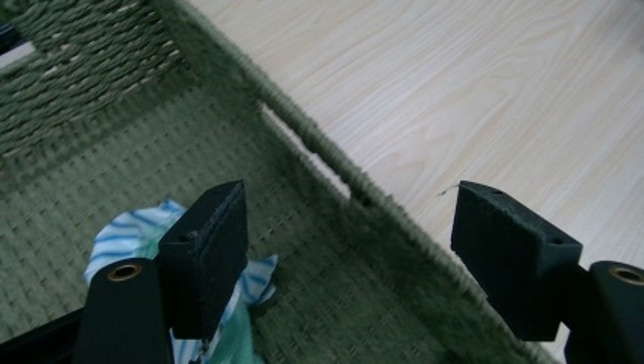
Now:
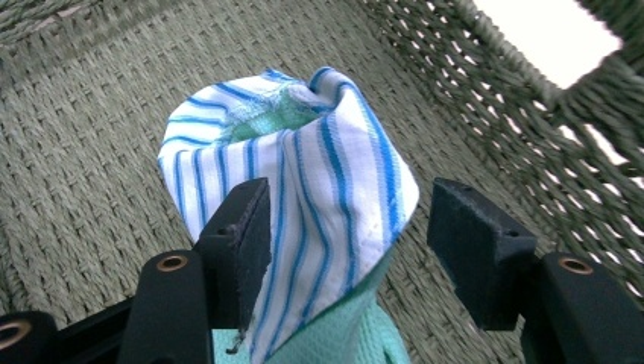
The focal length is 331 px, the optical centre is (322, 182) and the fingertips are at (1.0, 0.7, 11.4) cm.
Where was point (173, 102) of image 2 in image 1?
[103, 220]
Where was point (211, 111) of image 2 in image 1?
[128, 232]
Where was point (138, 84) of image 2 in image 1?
[73, 207]
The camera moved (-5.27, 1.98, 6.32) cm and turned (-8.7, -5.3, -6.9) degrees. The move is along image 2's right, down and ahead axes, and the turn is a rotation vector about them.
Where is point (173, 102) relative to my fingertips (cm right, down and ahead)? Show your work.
Same point in image 1: (103, 220)
Lens distortion: small
With the camera's turn undone = (103, 220) rotated by (8.7, 5.3, 6.9) degrees = (145, 146)
Shift in y = 146 − 102 = 44 px
Pixels from centre = 146 − 182 = -36 px
Depth = (focal length × move down − pixels from centre × move ahead) / shift = (331 × 1.98 − (-36) × 6.32) / 44 = (655.38 − (-227.52)) / 44 = 882.9 / 44 = 20.1 cm
Right of the camera = (x − centre x) × depth / focal length = (173 − 322) × 20.1 / 331 = -9.0 cm
Down from the camera = (y − centre y) × depth / focal length = (102 − 182) × 20.1 / 331 = -4.9 cm
From the fingertips = (right, down, depth) − fingertips = (-9.0, -4.9, 20.1) − (1.0, 0.7, 11.4) = (-10.0, -5.6, 8.7) cm
Between the fingers? no
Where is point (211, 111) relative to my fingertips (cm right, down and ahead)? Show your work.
Same point in image 1: (128, 232)
Lens distortion: small
With the camera's turn undone = (128, 232) rotated by (8.7, 5.3, 6.9) degrees = (167, 160)
Shift in y = 160 − 111 = 49 px
Pixels from centre = 160 − 182 = -22 px
Depth = (focal length × move down − pixels from centre × move ahead) / shift = (331 × 1.98 − (-22) × 6.32) / 49 = (655.38 − (-139.04)) / 49 = 794.42 / 49 = 16.2 cm
Right of the camera = (x − centre x) × depth / focal length = (211 − 322) × 16.2 / 331 = -5.4 cm
Down from the camera = (y − centre y) × depth / focal length = (111 − 182) × 16.2 / 331 = -3.5 cm
From the fingertips = (right, down, depth) − fingertips = (-5.4, -3.5, 16.2) − (1.0, 0.7, 11.4) = (-6.4, -4.2, 4.8) cm
Between the fingers? no
